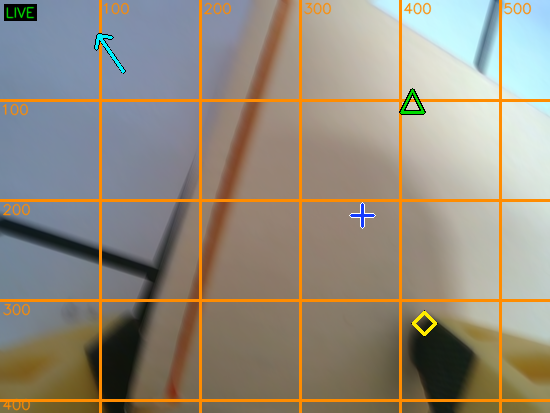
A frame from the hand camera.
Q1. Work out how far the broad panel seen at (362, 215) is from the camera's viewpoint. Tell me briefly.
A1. Somewhere near 3.3 inches.

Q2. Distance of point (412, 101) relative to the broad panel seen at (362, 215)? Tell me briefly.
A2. Around 1.3 inches, point to point.

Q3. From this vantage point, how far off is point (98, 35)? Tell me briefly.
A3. 3.8 inches.

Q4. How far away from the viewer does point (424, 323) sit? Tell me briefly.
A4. About 3.5 inches from the camera.

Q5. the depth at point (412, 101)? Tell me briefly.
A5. It's about 3.5 inches away.

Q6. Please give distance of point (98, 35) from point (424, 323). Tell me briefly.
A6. Straight line: 4.7 inches.

